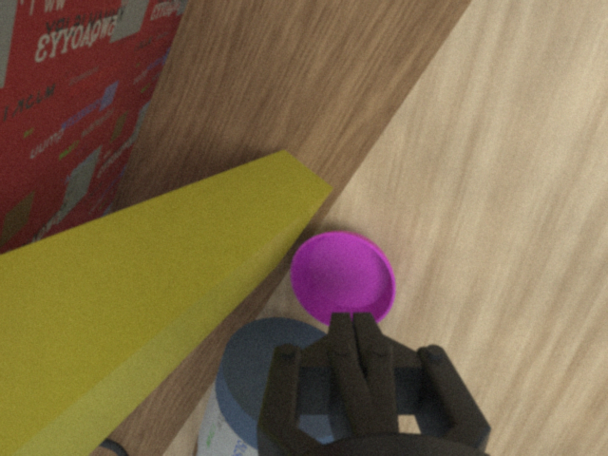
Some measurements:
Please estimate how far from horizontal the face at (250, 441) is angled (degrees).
2
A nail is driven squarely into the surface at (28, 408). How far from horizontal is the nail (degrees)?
0
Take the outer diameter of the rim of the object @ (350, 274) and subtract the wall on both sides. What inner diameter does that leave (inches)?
2
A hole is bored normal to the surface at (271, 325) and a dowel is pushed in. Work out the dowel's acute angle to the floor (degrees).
0
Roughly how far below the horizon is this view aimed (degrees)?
61
